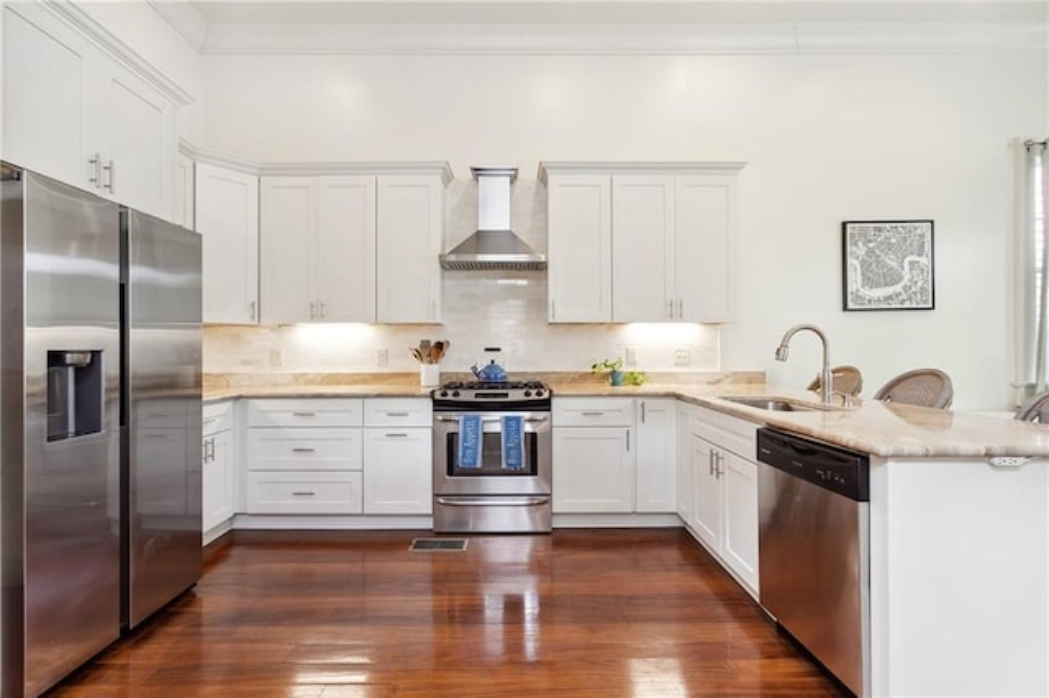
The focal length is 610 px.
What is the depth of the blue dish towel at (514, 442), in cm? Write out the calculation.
Opposite edges: (513, 415), (512, 470)
Actual size: about 34.8 cm
Apparent size = sqrt((513 - 512)^2 + (470 - 415)^2) = 55 px
Distance = focal length * actual size / apparent size = 610 * 34.8 / 55 = 386.0 cm
